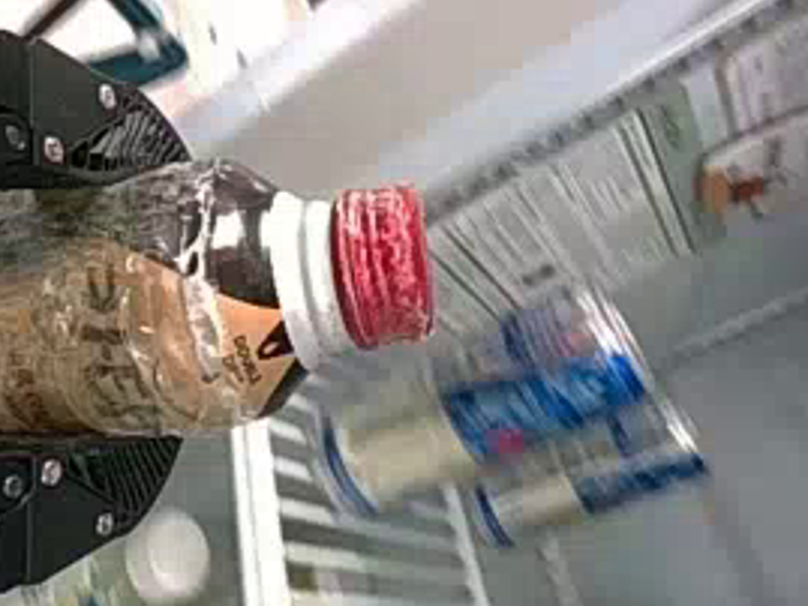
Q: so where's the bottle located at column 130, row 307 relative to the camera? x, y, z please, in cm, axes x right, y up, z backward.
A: (-5.0, 0.0, -12.0)
